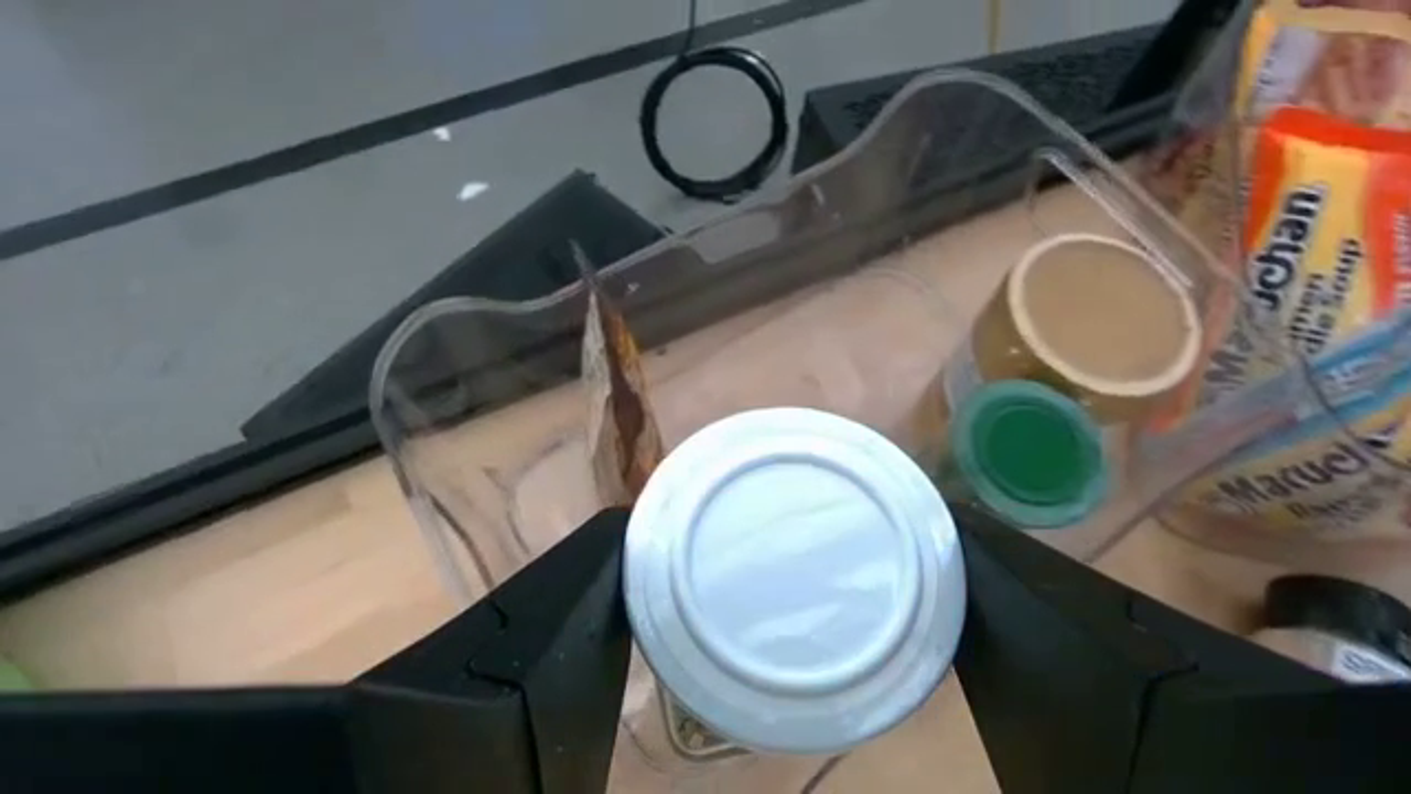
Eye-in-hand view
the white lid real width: 4.4 centimeters
